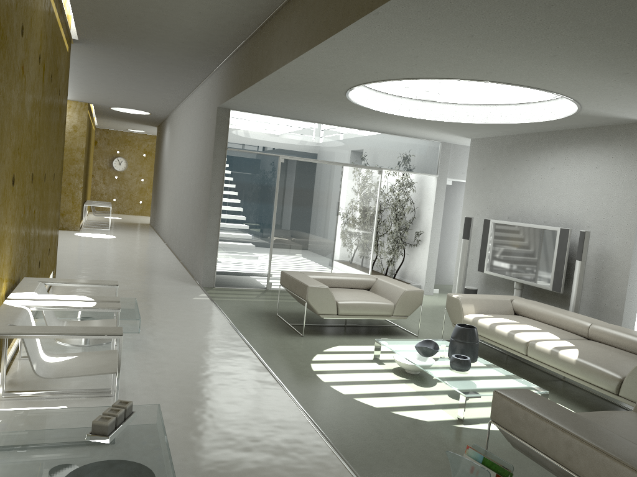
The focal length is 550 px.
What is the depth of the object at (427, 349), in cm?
503.0
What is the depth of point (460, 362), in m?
4.651
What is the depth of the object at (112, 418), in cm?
274.7
